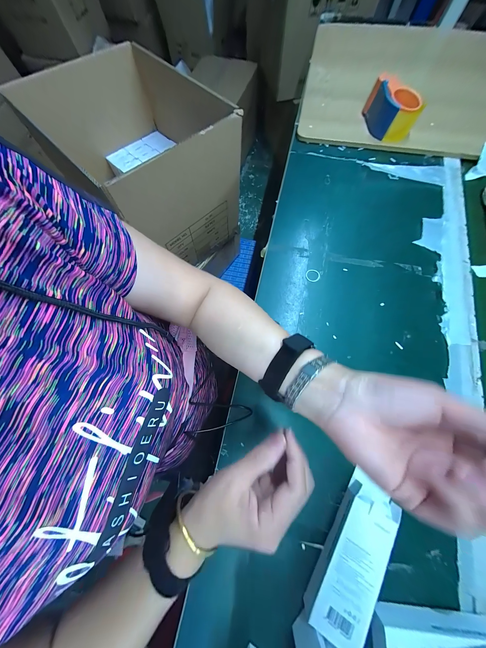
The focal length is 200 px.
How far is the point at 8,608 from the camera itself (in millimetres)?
126

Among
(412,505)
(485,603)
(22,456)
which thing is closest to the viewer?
(22,456)

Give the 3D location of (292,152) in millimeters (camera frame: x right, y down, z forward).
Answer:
(137, -476, 567)

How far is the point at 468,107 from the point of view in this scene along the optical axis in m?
0.60

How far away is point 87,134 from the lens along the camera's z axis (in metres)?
0.62

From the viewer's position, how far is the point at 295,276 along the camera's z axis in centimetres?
46.0

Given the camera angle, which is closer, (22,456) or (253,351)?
(22,456)

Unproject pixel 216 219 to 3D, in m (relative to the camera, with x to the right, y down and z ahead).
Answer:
(-0.081, -0.319, 0.622)

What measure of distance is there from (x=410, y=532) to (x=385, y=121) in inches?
34.93

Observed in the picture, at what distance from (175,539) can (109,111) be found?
993 mm

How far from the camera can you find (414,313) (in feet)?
1.40

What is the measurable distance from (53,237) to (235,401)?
0.34m

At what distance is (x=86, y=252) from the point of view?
14.9 centimetres

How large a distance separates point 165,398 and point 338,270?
44.0 cm

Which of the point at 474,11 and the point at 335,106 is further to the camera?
the point at 474,11

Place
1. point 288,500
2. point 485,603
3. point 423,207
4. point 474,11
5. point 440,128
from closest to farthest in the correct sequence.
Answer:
point 288,500, point 485,603, point 423,207, point 440,128, point 474,11

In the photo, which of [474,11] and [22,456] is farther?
[474,11]

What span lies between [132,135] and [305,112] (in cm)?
53.5

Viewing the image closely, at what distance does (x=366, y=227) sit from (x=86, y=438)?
625 mm

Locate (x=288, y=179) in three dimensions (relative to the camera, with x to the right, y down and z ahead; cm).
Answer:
(12.0, -38.2, 54.0)

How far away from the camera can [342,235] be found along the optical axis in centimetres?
49.2

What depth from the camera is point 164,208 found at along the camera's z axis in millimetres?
649

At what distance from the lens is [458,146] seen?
598mm
